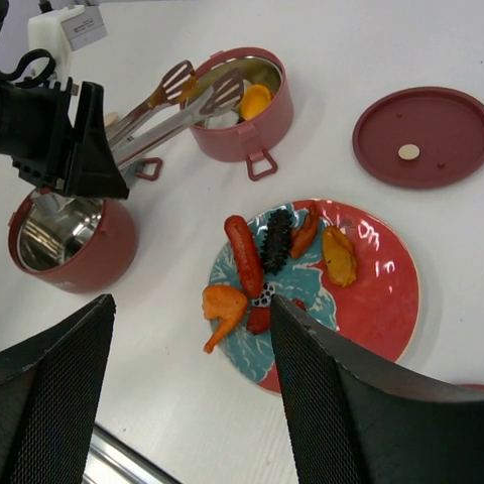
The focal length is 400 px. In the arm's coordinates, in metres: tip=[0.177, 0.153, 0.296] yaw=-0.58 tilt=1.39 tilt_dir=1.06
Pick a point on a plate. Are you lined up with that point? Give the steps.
Plate: at (374, 312)
Where the gripper would land if it went straight down: (296, 398)
Gap right in the image ≈ 0.085 m
Gap up in the image ≈ 0.073 m
Image right, in the arm's axes = (cos(yaw), sin(yaw)) = (cos(-0.58), sin(-0.58)) = (0.836, -0.548)
Image up, in the arm's axes = (-sin(yaw), cos(yaw)) = (0.548, 0.836)
Move = gap right × image right + gap up × image up = 0.085 × (0.836, -0.548) + 0.073 × (0.548, 0.836) = (0.111, 0.014) m
Target = tip + move = (0.177, 0.153) + (0.111, 0.014) = (0.288, 0.167) m
Length of the move = √(0.111² + 0.014²) = 0.112 m
Lined up (within 0.02 m)? 0.112 ≥ 0.02, so no
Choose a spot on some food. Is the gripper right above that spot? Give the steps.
Food: at (240, 236)
Where the gripper would land if it went straight down: (296, 398)
Gap right in the image ≈ -0.036 m
Gap up in the image ≈ 0.164 m
Image right, in the arm's axes = (cos(yaw), sin(yaw)) = (cos(-0.58), sin(-0.58)) = (0.836, -0.548)
Image up, in the arm's axes = (-sin(yaw), cos(yaw)) = (0.548, 0.836)
Move = gap right × image right + gap up × image up = -0.036 × (0.836, -0.548) + 0.164 × (0.548, 0.836) = (0.060, 0.157) m
Target = tip + move = (0.177, 0.153) + (0.060, 0.157) = (0.237, 0.310) m
Length of the move = √(0.060² + 0.157²) = 0.168 m
Lined up (within 0.02 m)? 0.168 ≥ 0.02, so no
